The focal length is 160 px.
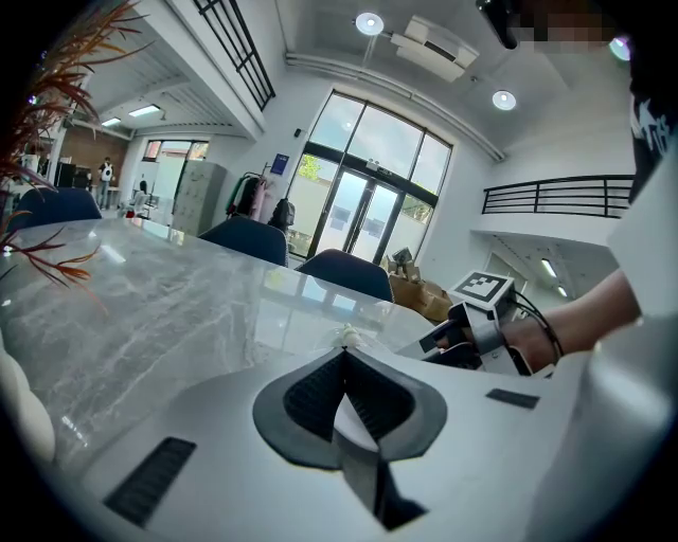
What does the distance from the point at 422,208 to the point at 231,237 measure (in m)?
4.329

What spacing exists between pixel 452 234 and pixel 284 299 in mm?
4604

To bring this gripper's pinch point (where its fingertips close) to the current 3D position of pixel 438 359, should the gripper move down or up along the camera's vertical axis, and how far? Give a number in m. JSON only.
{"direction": "down", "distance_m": 0.045}

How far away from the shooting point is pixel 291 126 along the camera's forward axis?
278.4 cm

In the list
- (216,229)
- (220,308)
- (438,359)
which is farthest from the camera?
(216,229)

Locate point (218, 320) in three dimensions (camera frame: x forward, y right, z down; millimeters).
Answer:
(179, -164, 68)

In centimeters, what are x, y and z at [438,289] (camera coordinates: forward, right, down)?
(322.9, 213.9, 44.4)

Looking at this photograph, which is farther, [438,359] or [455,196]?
[455,196]

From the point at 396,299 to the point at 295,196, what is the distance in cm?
321.0

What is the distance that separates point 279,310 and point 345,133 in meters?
4.382

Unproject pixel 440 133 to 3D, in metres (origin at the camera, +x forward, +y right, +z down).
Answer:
(3.114, 2.642, -3.640)

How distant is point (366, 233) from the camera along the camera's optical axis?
12.369ft

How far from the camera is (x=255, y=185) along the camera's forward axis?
8.561ft

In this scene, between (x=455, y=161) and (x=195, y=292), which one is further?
(x=455, y=161)

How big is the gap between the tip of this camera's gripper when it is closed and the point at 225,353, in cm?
14.2

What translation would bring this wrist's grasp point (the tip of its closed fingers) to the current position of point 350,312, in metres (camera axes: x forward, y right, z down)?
(0.248, 0.012, 0.046)

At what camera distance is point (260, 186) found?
2.641 metres

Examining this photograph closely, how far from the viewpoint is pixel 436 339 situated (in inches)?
6.53

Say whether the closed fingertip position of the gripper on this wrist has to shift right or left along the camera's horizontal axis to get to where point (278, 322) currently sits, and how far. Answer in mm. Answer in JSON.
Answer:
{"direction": "left", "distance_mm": 106}

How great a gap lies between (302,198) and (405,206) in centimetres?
249.9

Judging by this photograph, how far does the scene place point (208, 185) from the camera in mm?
2503

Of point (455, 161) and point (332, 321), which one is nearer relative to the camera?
point (332, 321)

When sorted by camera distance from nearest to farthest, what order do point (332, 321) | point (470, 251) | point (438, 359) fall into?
1. point (438, 359)
2. point (332, 321)
3. point (470, 251)

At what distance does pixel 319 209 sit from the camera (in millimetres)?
3518

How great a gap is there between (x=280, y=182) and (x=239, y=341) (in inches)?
138.94

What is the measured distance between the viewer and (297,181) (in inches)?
130.74

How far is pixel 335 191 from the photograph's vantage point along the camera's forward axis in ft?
11.352
